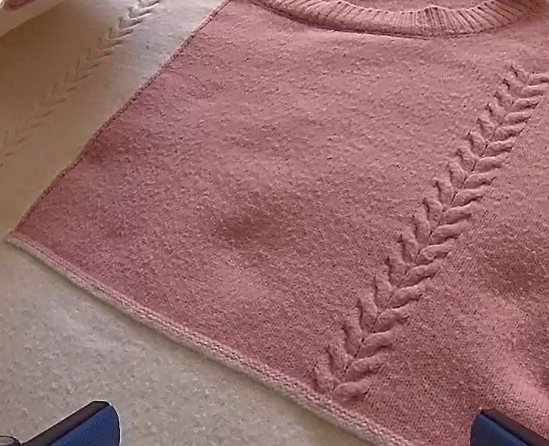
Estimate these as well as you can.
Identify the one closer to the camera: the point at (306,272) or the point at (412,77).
The point at (306,272)
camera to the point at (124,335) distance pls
21.0cm
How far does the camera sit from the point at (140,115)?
27.9cm
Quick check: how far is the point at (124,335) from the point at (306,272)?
7.6cm
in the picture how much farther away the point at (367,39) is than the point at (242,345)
8.3cm
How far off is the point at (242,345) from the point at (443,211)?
9.6cm
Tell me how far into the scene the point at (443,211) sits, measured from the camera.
21.4cm
